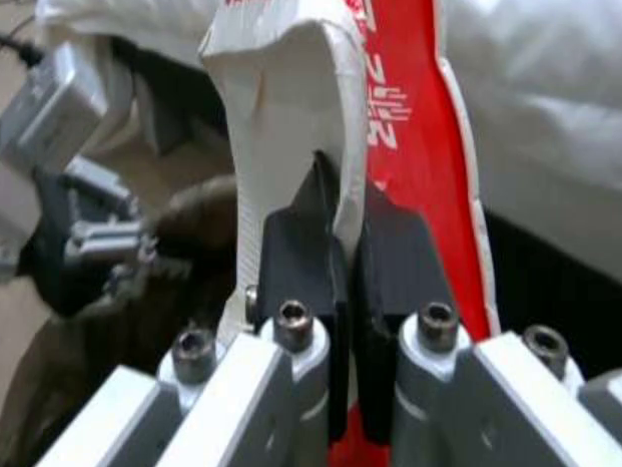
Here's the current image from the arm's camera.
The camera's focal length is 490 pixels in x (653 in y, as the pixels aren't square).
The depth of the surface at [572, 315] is 45.8 centimeters.
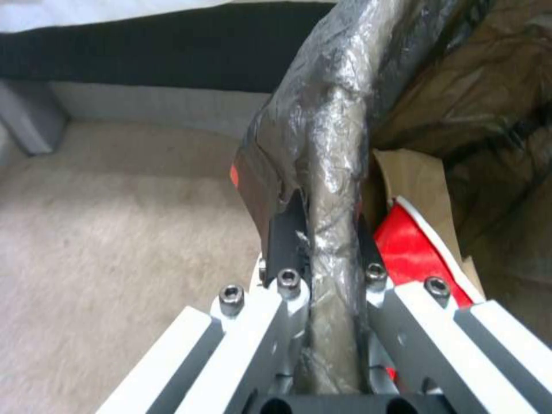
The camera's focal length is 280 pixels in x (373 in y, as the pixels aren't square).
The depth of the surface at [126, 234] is 55.2 centimeters.
